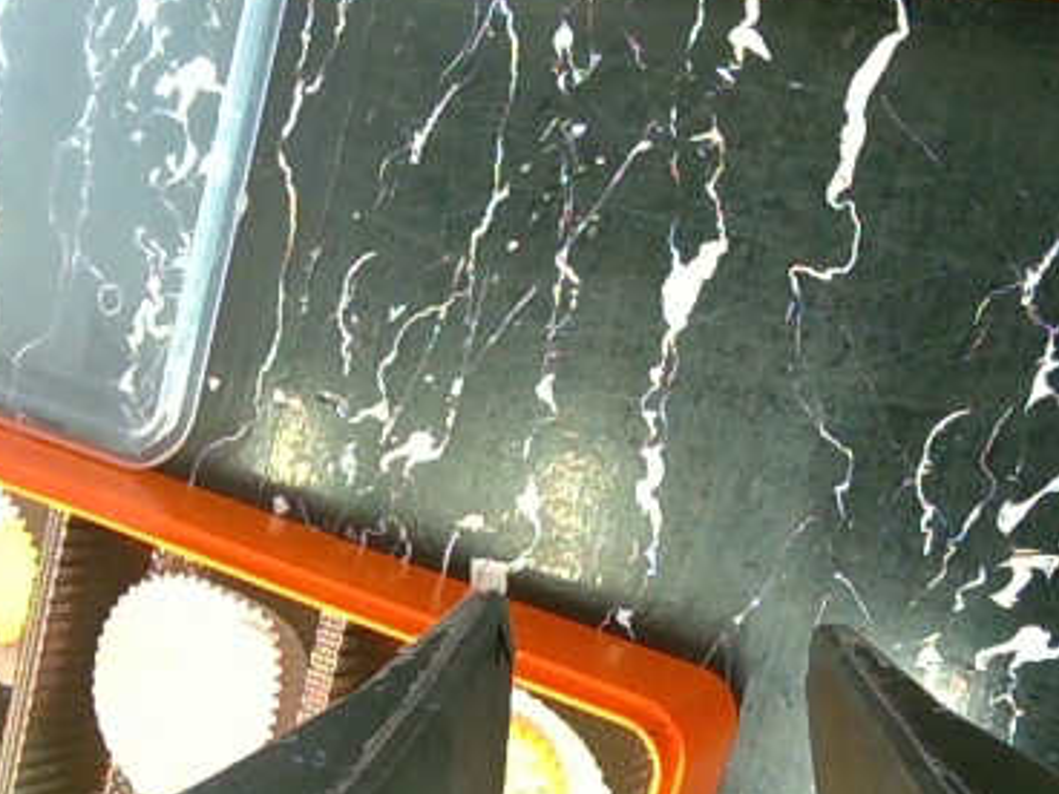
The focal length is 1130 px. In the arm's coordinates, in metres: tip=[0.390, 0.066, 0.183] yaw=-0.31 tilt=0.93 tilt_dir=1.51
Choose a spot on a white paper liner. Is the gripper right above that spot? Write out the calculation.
White paper liner: pixel (197, 680)
Going straight down, the gripper lands at: (849, 580)
Gap right in the picture ~ -0.193 m
Gap up in the picture ~ -0.030 m
Picture right, in the arm's axes = (cos(yaw), sin(yaw)) = (cos(-0.31), sin(-0.31)) = (0.952, -0.305)
Picture up, in the arm's axes = (-sin(yaw), cos(yaw)) = (0.305, 0.952)
Move = gap right * picture right + gap up * picture up = -0.193 * (0.952, -0.305) + (-0.030) * (0.305, 0.952) = (-0.193, 0.030) m
Target = tip + move = (0.390, 0.066) + (-0.193, 0.030) = (0.197, 0.096) m
Length of the move = sqrt((-0.193)**2 + 0.030**2) = 0.195 m
Lined up (within 0.02 m)? 0.195 >= 0.02, so no
